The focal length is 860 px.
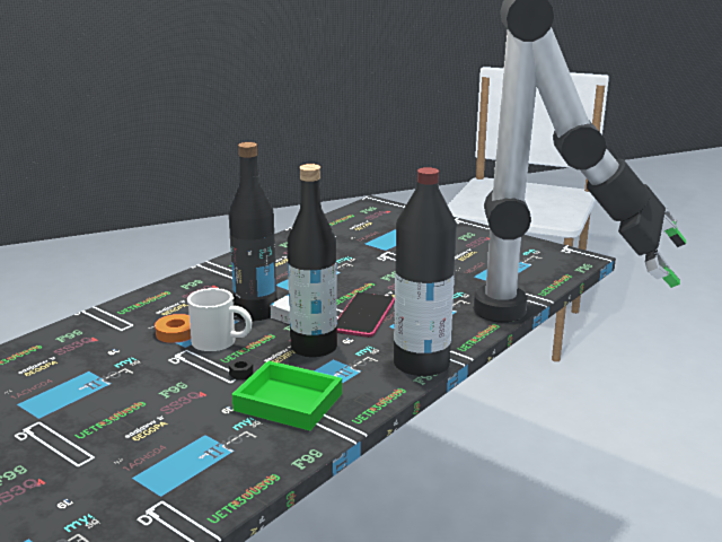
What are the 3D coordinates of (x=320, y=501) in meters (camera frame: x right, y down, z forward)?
(-0.101, 0.579, 2.159)

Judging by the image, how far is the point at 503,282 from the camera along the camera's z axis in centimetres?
146.7

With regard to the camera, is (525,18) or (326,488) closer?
(525,18)

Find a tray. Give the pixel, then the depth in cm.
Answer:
(288, 395), 125.5 cm

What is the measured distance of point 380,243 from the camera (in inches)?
71.32

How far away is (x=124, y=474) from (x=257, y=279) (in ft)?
1.498

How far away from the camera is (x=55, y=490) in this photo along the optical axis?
1056 mm

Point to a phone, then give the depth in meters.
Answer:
(364, 314), 1.487 meters

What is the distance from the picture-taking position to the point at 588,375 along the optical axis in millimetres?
2735

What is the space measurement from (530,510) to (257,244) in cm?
111.9

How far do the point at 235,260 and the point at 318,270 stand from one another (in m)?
0.205

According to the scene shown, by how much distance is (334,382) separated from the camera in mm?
1244

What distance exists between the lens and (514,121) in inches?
53.39

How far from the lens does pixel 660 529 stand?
2.079 m

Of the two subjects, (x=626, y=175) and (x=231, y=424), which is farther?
(x=626, y=175)

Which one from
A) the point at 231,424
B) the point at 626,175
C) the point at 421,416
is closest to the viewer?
the point at 231,424

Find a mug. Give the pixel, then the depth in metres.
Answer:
[214, 320], 1.361 metres

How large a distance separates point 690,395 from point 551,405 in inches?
17.17

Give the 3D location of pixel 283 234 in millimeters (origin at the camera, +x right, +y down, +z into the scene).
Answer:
(-167, -79, 1859)

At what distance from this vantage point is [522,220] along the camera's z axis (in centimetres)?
140.9
